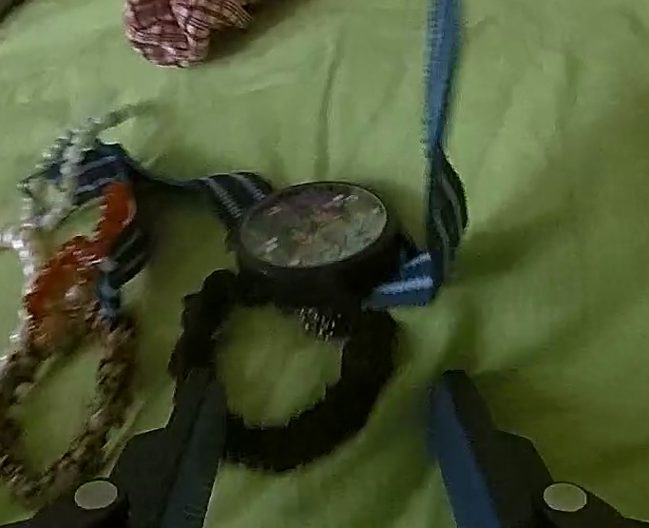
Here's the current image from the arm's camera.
what depth is the black scrunchie at x=308, y=395 at
Give it in mm.
Answer:
132 millimeters
How far into the scene is the watch at x=322, y=233, counting from the camera in mm?
Answer:
134 millimeters
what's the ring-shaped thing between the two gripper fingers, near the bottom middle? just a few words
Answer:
a fuzzy black scrunchie
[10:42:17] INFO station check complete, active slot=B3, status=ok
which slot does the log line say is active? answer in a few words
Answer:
slot B3
What is the distance between the black scrunchie at x=308, y=395 and the watch at x=322, y=233, measured point to point in mm?
Answer:
37 millimeters
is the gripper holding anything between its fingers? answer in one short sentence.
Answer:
the gripper is open and doesn't seem to be holding anything.
Please determine how far apart the point at x=509, y=359 and the point at x=285, y=384 are. Give it in mm.
Answer:
52 millimeters
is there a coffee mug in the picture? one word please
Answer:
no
